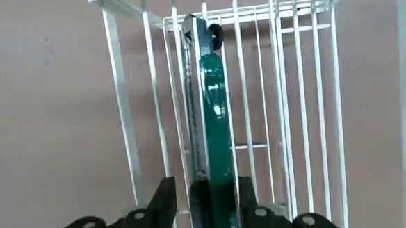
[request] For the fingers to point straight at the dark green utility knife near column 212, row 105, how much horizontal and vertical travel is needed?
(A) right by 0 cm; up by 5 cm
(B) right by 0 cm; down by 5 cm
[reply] (A)
